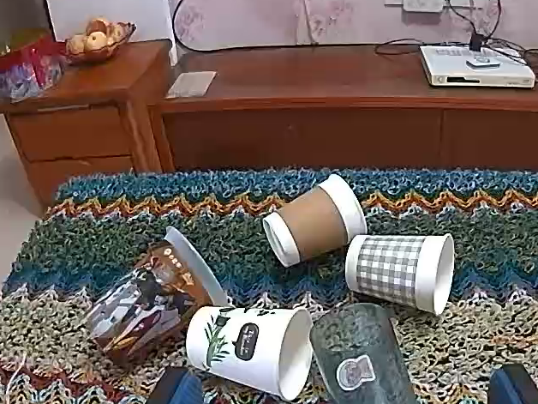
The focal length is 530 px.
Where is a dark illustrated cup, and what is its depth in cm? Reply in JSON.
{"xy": [146, 304], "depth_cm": 40.8}
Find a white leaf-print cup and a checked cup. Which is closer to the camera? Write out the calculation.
White leaf-print cup: pixel (250, 346), depth ≈ 37.3 cm
Checked cup: pixel (400, 272), depth ≈ 44.1 cm
Depths: 37.3 < 44.1
Closer to the camera: white leaf-print cup
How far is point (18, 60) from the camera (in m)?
1.230
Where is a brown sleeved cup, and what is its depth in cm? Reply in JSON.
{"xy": [313, 220], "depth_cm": 49.0}
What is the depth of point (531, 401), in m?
0.099
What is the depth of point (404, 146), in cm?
152.3
